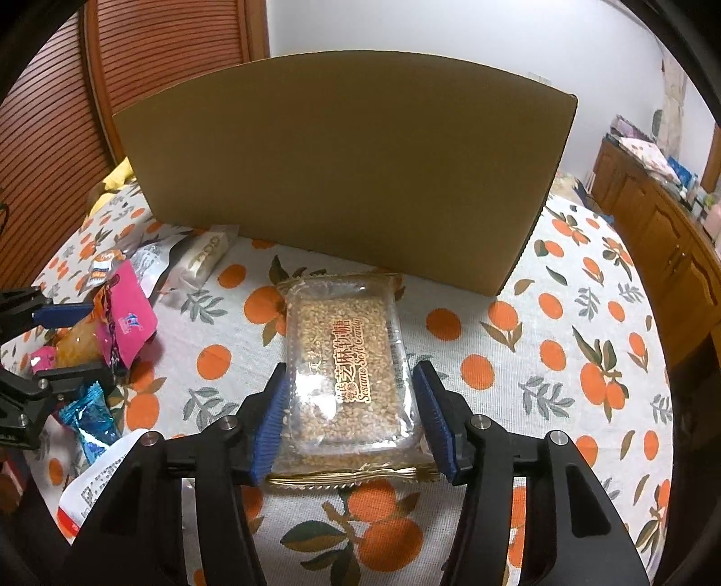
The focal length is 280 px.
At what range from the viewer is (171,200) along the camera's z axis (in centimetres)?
18.5

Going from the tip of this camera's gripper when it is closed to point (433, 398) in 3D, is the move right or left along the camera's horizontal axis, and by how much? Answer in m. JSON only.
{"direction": "right", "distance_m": 0.026}

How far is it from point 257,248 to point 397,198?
0.106 m

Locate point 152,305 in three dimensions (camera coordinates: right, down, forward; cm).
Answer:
(-13.8, 0.5, 15.4)

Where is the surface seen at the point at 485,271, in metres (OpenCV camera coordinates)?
(0.073, -0.015, 0.141)

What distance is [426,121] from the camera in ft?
0.299

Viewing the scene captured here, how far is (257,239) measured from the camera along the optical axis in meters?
0.190

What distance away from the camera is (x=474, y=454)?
0.206 feet

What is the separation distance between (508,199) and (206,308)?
17.3 cm

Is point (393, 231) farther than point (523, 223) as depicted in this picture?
Yes

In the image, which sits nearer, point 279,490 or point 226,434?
point 226,434

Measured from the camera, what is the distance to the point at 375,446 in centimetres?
8.9

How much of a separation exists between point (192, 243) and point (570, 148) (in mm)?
2287

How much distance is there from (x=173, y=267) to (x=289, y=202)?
0.305ft

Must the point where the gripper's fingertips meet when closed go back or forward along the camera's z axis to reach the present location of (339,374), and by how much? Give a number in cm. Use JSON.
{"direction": "back", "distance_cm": 2.3}

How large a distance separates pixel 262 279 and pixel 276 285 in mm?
11

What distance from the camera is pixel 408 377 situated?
10.5 cm

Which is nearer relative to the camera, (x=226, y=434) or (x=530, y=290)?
(x=226, y=434)

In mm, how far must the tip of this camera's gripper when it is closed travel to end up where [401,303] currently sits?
49

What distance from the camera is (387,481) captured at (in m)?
0.095

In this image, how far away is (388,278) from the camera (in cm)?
14.3

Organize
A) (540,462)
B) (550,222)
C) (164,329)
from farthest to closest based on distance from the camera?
(550,222)
(164,329)
(540,462)

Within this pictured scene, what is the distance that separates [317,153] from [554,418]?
17.8 centimetres

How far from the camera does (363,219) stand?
0.145 metres

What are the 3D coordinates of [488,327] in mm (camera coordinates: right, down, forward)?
(76, 16, 142)

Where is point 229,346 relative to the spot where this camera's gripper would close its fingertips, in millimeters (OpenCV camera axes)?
(-67, -11, 7)

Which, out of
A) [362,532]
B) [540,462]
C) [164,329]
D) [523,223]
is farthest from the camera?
[164,329]
